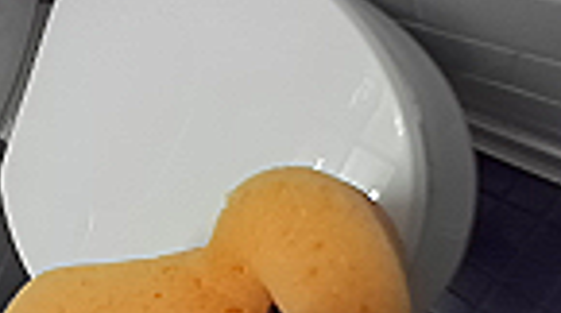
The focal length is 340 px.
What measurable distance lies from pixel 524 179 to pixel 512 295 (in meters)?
0.168

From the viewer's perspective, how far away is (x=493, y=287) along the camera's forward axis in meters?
0.511

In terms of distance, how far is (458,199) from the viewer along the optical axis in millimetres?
196

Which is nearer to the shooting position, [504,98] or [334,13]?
[334,13]

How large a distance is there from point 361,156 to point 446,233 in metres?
0.067

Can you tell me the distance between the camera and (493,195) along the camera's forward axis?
0.533m

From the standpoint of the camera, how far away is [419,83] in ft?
0.622

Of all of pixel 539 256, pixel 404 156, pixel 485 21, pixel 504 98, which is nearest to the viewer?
pixel 404 156

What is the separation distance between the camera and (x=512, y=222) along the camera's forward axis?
1.691ft

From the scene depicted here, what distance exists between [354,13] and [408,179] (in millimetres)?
97

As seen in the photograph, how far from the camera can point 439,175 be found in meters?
0.181

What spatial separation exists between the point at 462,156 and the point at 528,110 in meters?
0.226

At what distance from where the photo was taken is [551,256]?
1.598 feet

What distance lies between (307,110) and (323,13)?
0.056 m

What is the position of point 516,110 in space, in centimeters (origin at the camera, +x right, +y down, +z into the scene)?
(25.3, -5.0, 38.0)

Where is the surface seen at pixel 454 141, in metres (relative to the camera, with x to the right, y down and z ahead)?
(0.098, -0.009, 0.197)

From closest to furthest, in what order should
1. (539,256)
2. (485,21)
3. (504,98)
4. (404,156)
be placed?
(404,156)
(485,21)
(504,98)
(539,256)

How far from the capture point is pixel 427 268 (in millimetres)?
186

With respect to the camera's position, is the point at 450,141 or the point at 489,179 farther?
the point at 489,179

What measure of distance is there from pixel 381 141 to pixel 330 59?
5.5 centimetres

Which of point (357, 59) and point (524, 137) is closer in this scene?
point (357, 59)

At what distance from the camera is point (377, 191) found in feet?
0.573

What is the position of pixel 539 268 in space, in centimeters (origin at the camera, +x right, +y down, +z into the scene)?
(36.1, 15.7, 49.1)
